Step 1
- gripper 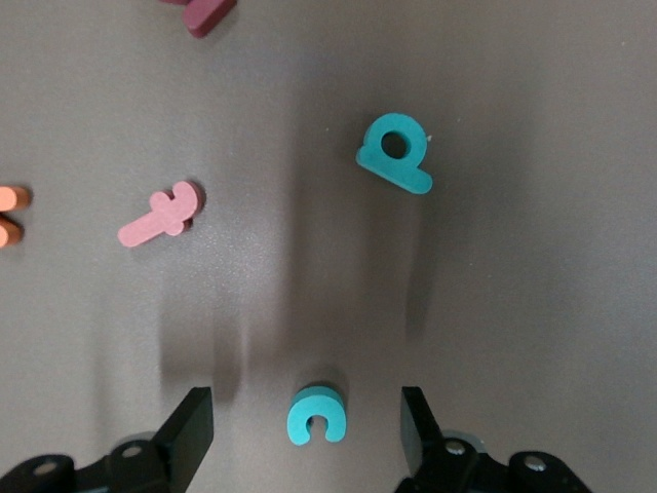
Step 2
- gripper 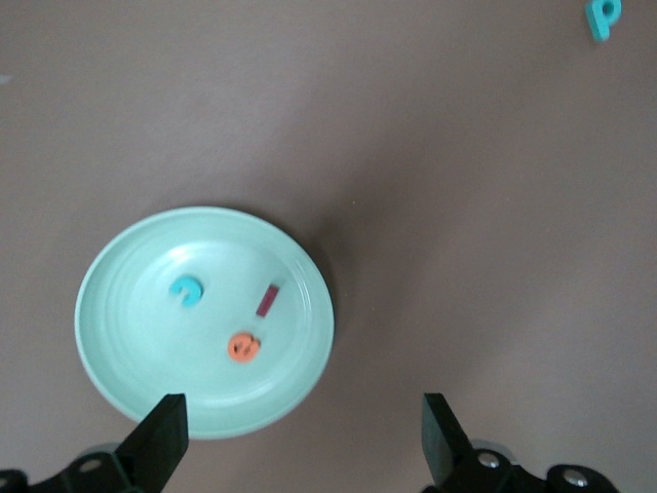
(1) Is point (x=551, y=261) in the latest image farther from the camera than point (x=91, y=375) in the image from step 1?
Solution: yes
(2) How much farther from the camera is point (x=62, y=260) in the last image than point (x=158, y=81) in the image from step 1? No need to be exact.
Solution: 16 centimeters
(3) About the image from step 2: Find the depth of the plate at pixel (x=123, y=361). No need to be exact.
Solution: 32 centimeters
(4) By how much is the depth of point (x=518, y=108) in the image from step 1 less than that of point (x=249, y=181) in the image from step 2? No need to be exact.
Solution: 15 centimeters
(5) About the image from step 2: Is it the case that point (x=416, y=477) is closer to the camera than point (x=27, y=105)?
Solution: no
